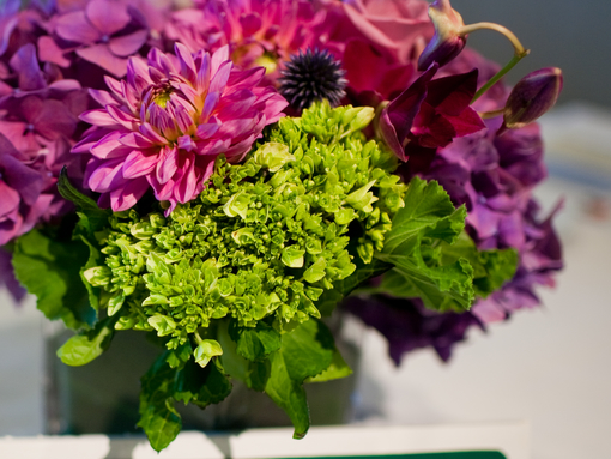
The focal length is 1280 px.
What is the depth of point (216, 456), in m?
0.483
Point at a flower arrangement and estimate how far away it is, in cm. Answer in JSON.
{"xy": [227, 171], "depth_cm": 42.5}
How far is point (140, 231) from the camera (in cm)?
42.6
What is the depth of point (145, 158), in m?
0.419
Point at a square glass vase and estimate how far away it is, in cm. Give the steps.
Location: (135, 355)
Endpoints: (47, 388), (354, 396)
Size in the image = √((354 − 47)² + (396 − 388)²) = 307 px
True size ≈ 12.2 cm
Depth = focal length × true size / size in the image = 1280 × 12.2 / 307 = 50.9 cm
